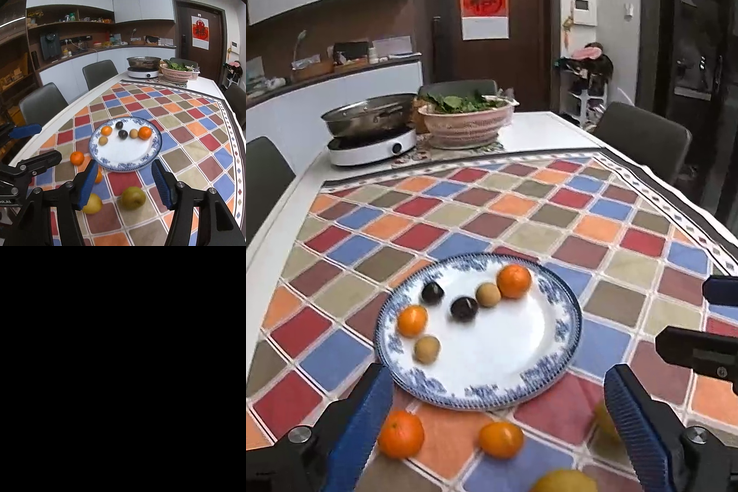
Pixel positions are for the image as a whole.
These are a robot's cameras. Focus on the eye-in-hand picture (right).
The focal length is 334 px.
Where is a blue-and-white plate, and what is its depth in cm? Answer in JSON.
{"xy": [502, 346], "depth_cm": 32.8}
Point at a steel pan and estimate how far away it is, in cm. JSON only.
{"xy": [362, 121], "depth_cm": 68.6}
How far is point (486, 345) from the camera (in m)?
0.331
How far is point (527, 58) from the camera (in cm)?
204.6
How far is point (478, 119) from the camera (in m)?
0.727
